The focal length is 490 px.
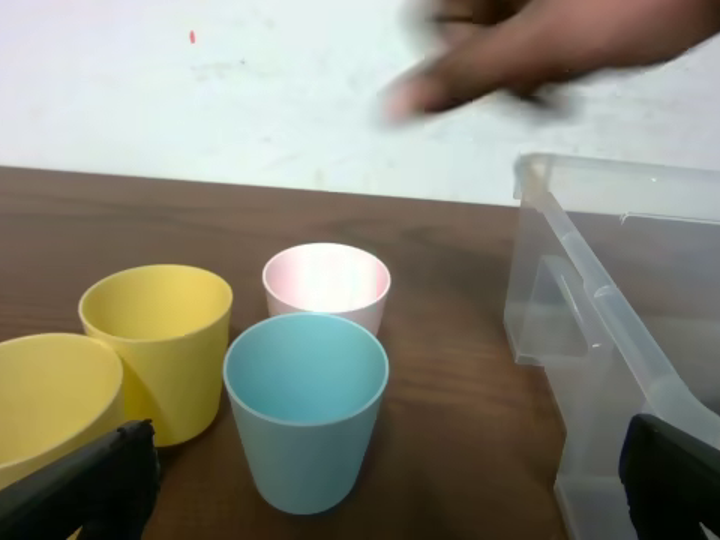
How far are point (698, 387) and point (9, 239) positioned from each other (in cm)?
60.0

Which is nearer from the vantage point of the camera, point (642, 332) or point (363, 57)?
point (642, 332)

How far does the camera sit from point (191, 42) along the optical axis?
52.7 centimetres

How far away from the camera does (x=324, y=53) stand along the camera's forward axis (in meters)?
0.523

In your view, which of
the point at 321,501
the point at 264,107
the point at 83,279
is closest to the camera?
the point at 321,501

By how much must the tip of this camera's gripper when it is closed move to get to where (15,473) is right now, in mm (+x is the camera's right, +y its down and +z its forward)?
(-132, 42, 91)

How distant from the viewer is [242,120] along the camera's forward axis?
1.861ft

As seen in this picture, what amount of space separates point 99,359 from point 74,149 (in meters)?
0.454

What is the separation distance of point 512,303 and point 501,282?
7.0 cm

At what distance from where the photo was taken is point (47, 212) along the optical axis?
1.701ft

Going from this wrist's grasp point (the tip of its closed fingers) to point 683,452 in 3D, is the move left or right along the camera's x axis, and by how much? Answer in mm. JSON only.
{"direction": "right", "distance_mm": 47}

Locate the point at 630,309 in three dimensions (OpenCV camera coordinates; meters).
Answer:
(0.122, 0.018, 0.213)

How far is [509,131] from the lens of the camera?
0.551 meters

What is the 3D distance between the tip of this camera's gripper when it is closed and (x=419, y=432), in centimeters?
22.2

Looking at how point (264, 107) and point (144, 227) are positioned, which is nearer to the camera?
point (144, 227)

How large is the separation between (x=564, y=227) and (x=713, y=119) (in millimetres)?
405

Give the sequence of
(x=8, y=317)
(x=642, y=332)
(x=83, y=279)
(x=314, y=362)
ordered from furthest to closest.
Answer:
(x=83, y=279), (x=8, y=317), (x=314, y=362), (x=642, y=332)

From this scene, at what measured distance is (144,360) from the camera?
0.252 m

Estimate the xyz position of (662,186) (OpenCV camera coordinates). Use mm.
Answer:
(226, -62, 352)

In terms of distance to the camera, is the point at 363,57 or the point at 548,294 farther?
the point at 363,57

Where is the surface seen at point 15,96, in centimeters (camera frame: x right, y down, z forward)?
(-39.4, -19.9, 57.0)

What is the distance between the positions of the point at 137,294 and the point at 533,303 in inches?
10.52

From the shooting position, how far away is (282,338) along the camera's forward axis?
0.876ft

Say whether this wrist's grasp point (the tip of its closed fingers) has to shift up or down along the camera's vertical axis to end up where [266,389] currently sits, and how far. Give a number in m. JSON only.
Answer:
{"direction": "down", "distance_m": 0.031}

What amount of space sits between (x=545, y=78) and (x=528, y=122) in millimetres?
424

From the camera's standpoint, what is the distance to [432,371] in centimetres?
35.0

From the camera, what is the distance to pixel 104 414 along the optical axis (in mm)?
209
